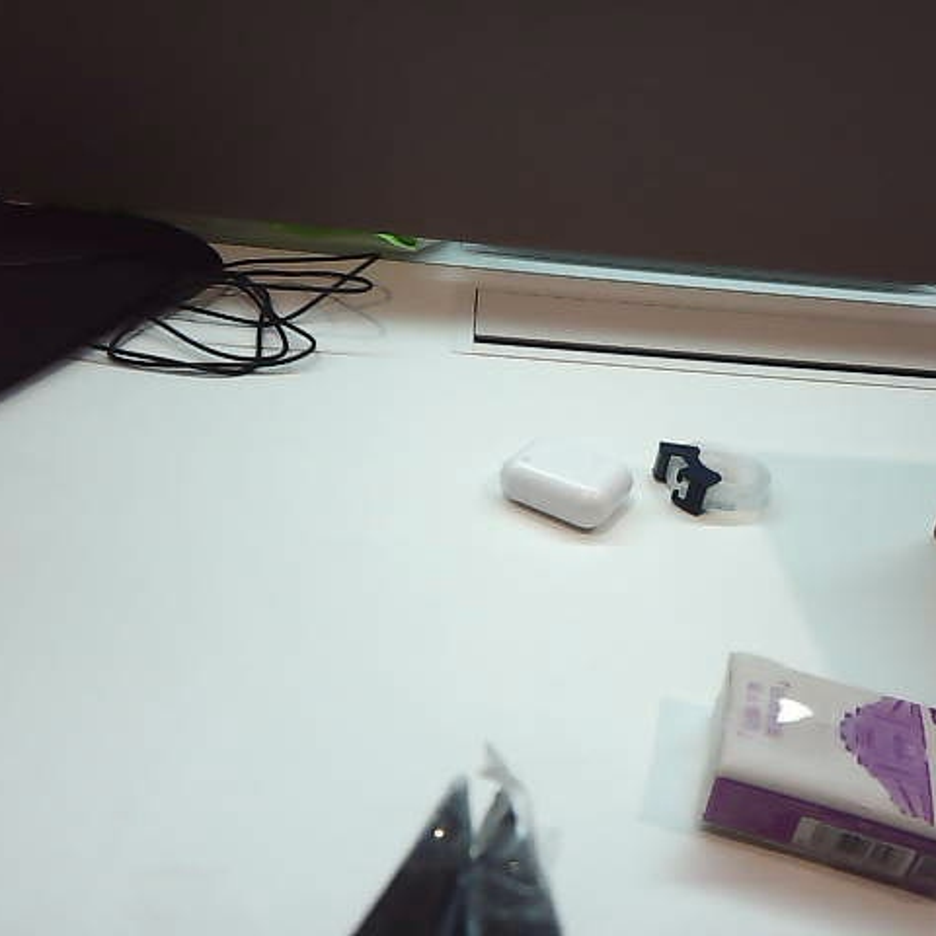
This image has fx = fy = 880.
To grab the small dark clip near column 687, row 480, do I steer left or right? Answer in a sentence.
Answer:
With the gripper as reference, the small dark clip near column 687, row 480 sits to the right.
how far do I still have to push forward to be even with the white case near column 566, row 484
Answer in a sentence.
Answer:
Depth-wise, along the approach, the white case near column 566, row 484 lies in front of the fingers by 27.6 cm.
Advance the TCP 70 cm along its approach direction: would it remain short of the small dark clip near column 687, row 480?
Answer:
no
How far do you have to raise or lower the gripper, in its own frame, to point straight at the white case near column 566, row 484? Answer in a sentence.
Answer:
In the tool frame, the vertical correction needed to align with the white case near column 566, row 484 is 11.6 cm down.
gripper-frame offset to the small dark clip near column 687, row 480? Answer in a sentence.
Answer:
The hand-frame displacement from the fingertips to the small dark clip near column 687, row 480 is 6.3 cm to the right, 12.4 cm down and 29.3 cm forward.
